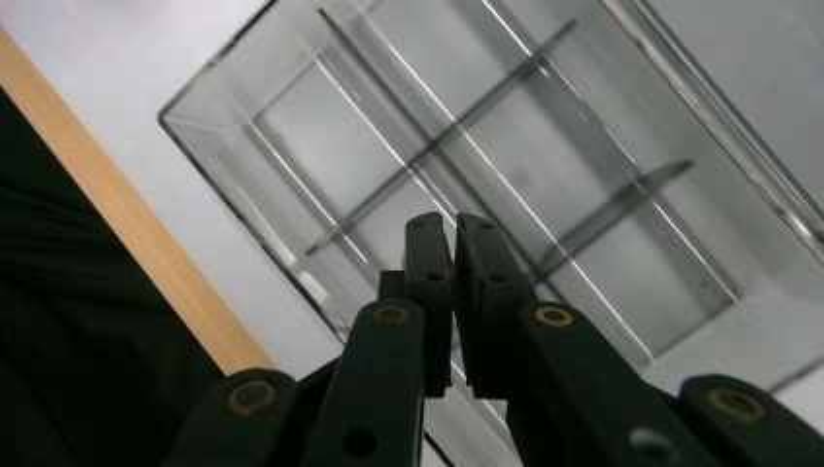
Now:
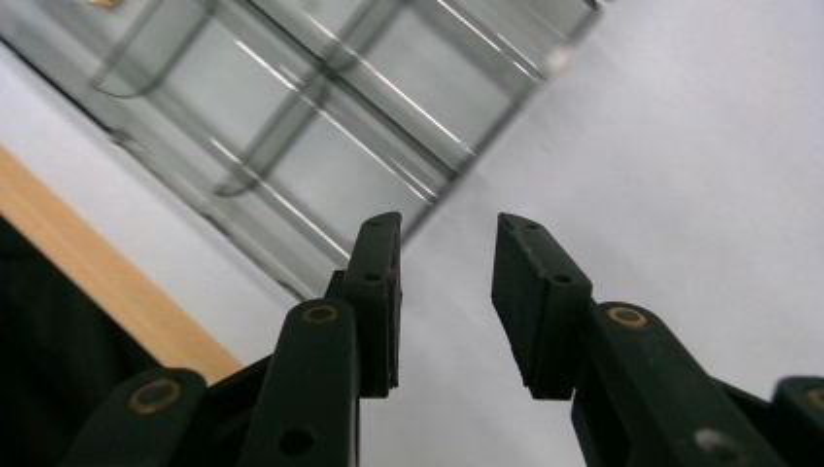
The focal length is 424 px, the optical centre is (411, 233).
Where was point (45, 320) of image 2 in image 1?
[174, 376]
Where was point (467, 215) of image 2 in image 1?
hidden
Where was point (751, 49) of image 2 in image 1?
out of view
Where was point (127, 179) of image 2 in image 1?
[300, 310]
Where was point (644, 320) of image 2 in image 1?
on the gripper
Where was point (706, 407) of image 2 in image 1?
on the gripper
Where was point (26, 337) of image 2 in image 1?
[155, 389]
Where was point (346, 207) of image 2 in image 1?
hidden
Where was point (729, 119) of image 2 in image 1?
out of view
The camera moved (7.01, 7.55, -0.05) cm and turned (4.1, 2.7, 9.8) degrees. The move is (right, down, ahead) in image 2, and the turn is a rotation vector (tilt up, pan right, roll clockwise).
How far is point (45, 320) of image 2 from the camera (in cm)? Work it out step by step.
Match in image 1: (174, 376)
Lens distortion: small
With the camera's turn undone = (174, 376) rotated by (-4.1, -2.7, -9.8) degrees = (172, 458)
Shift in y = 458 − 320 = 138 px
Pixels from centre = 458 − 233 = 225 px
Depth = (focal length × move down − pixels from centre × move ahead) / shift = (424 × 7.55 − 225 × (-0.05)) / 138 = (3201.2 − (-11.25)) / 138 = 3212.45 / 138 = 23.3 cm
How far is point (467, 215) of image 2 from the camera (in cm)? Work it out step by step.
Match in image 1: hidden, so can't triangulate
Depth ≈ 16.9 cm
